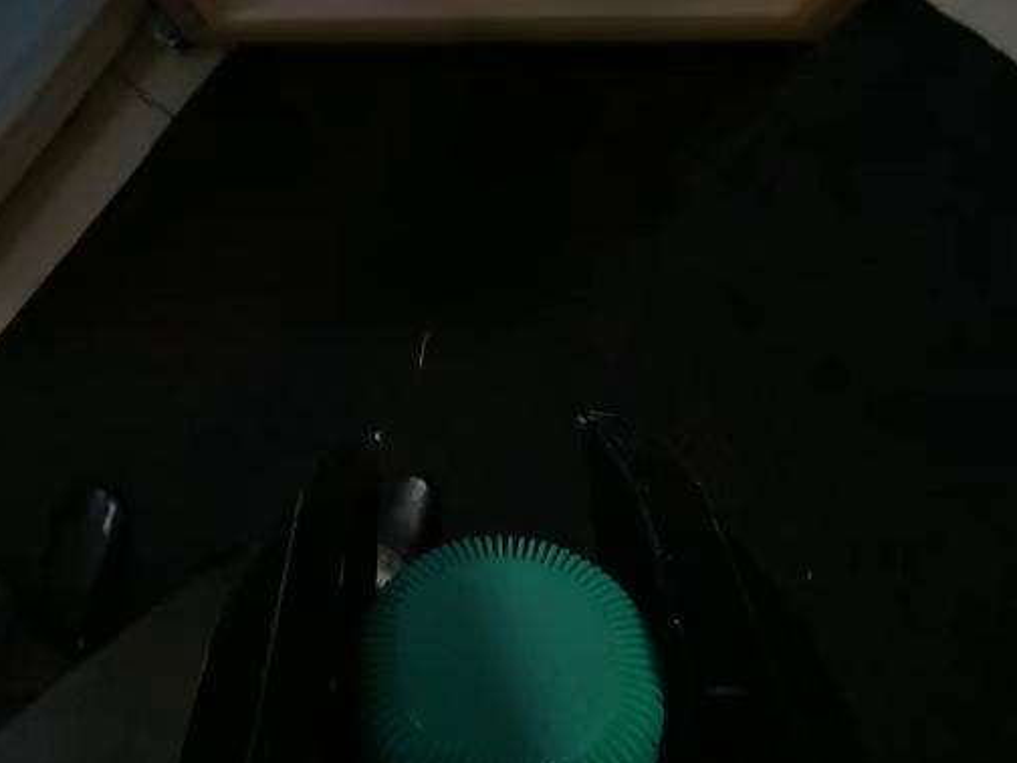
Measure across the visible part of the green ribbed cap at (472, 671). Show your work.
True size: about 2.6 cm
Edge pixels: (364, 671), (656, 671)
Size in pixels = 656 - 364 = 292 px
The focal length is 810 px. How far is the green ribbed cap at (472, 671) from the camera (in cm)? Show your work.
Distance = focal length * true size / size in pixels = 810 * 2.6 / 292 = 7.2 cm
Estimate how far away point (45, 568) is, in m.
0.620
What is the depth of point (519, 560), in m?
0.079
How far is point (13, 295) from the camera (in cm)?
67.1
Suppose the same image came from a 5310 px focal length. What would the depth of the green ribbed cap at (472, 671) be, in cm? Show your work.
Distance = focal length * true size / size in pixels = 5310 * 2.6 / 292 = 47.3 cm
